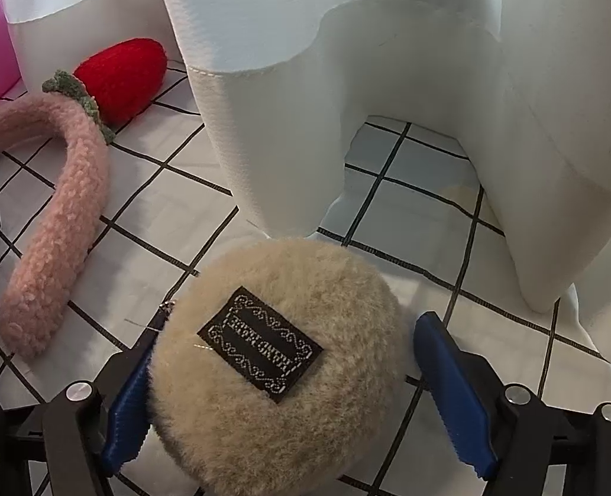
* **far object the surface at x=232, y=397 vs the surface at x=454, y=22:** The surface at x=454, y=22.
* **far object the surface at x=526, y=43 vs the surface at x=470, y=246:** The surface at x=470, y=246.
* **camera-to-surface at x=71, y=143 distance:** 5.4 inches.
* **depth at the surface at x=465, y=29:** 5.1 inches.
